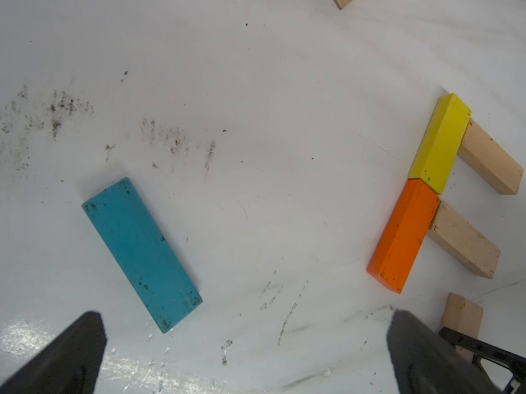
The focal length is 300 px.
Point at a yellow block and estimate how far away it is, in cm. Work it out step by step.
Position in the image: (442, 143)
Edge pixels: (425, 184), (459, 98)
Size in pixels = √((459 − 425)² + (184 − 98)²) = 92 px
Physical size ≈ 8.9 cm
Depth = focal length × physical size ÷ size in pixels = 300 × 8.9 ÷ 92 = 29.0 cm
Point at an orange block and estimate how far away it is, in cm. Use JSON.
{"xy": [405, 236], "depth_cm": 25.1}
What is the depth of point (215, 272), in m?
0.211
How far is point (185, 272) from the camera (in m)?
0.190
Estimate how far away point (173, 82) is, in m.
0.211
